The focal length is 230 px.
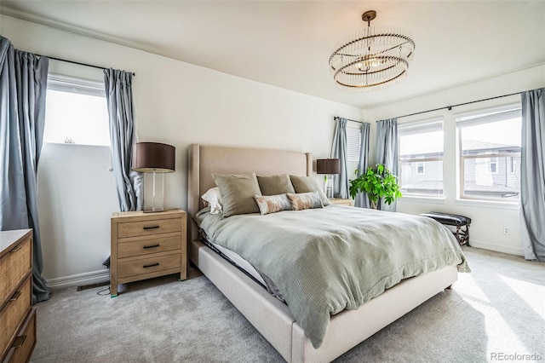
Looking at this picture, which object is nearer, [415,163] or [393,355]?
[393,355]

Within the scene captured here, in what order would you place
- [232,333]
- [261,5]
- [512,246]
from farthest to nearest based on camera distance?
[512,246]
[261,5]
[232,333]

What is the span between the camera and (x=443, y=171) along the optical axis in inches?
164

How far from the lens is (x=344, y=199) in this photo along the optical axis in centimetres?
425

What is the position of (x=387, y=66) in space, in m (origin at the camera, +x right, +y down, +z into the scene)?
(1.37, -1.37, 2.74)

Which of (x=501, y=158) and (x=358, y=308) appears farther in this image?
(x=501, y=158)

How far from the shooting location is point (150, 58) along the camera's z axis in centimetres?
284

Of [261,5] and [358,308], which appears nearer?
[358,308]

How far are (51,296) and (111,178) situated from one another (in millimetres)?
1212

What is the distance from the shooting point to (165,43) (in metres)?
2.64

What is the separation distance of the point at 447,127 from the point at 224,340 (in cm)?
468

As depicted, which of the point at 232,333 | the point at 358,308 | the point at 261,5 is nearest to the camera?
the point at 358,308

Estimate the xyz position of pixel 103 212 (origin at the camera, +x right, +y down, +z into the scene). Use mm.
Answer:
(-1860, 342, 2545)

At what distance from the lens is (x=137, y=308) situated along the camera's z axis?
6.47 ft

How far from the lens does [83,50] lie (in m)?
2.48

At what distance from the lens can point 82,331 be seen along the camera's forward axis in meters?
1.67

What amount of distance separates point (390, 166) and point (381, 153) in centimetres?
33

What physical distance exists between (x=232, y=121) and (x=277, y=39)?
1.29 metres

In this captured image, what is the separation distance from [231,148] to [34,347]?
2.53 metres

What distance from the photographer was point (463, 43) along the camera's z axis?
2615mm

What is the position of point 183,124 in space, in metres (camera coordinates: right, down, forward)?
(-1.17, -0.74, 3.04)

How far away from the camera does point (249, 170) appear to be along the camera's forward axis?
11.2ft

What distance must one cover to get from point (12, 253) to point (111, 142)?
1569mm
